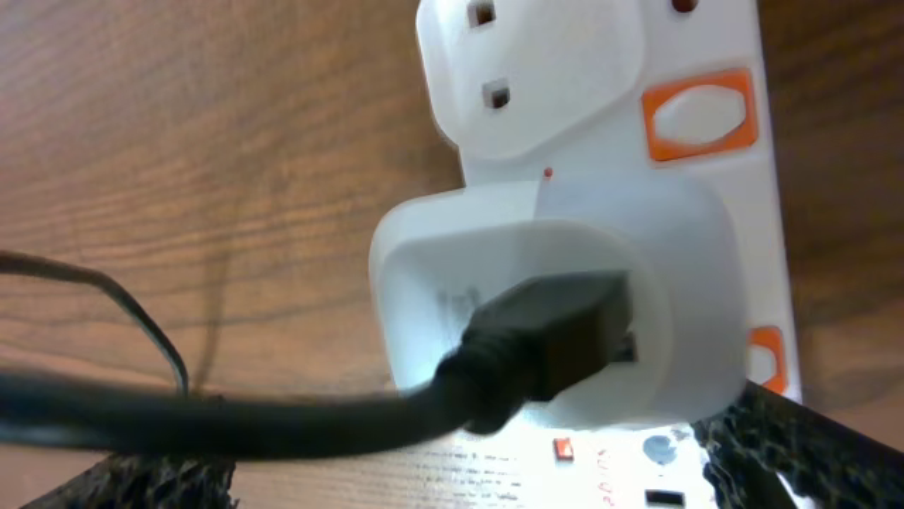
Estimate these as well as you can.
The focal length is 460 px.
Question: Report the outlet located at (534, 61)'s offset above or below the gripper's aim line in the gripper frame. [m]
Answer: 0.068 up

Question: Test item: indicate whether the outlet located at (534, 61) is located left or right of the gripper.
Answer: right

Question: If the hand keeps moving straight where it points, how far until the fingertips are level with the outlet located at (534, 61) in m?
Answer: 0.037

